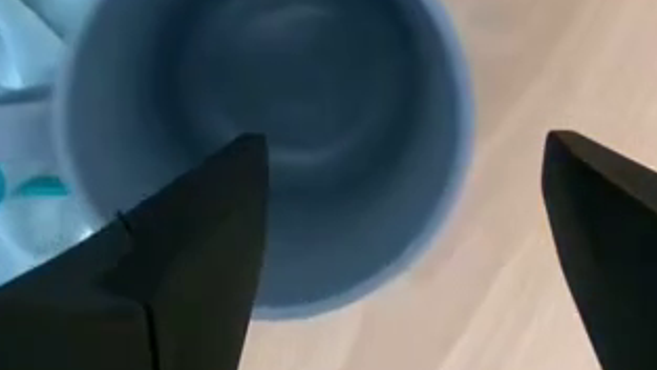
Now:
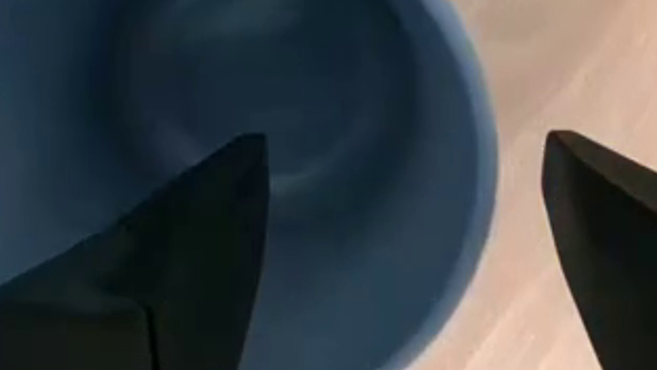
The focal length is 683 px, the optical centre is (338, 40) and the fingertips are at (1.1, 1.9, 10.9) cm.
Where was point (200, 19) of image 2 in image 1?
[241, 24]
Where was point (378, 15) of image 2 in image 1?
[386, 16]
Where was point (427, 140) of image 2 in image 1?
[424, 126]
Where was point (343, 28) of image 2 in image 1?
[358, 22]
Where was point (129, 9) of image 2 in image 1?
[185, 18]
